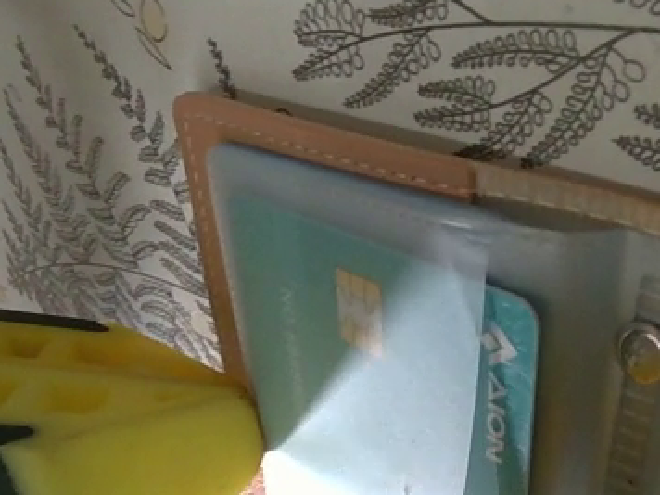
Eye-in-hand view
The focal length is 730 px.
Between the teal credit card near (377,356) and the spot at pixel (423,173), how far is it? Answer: 26 millimetres
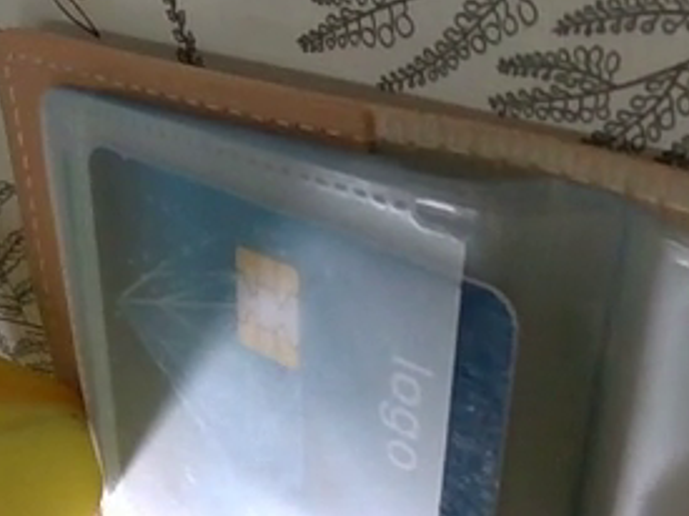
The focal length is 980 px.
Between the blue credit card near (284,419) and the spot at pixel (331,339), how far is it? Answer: 15 millimetres
